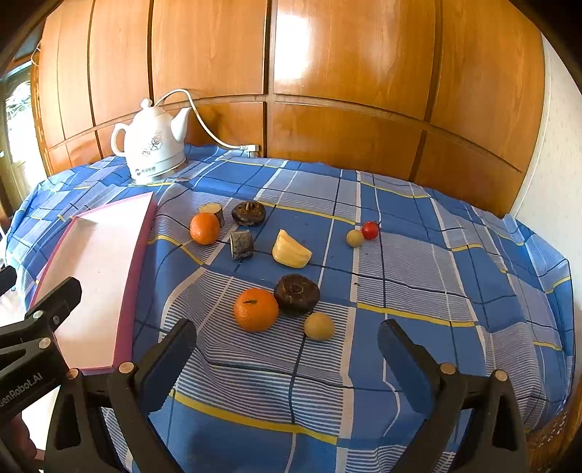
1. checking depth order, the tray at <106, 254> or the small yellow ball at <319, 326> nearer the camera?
The closer one is the small yellow ball.
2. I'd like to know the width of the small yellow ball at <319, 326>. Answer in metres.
0.028 metres or so.
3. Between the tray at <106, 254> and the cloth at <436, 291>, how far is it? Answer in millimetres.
It comes to 465 millimetres.
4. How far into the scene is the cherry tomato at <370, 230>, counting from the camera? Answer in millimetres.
About 303 millimetres.
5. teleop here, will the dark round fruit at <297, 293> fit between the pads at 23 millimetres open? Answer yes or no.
no
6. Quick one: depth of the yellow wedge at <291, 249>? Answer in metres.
It's roughly 0.252 metres from the lens.
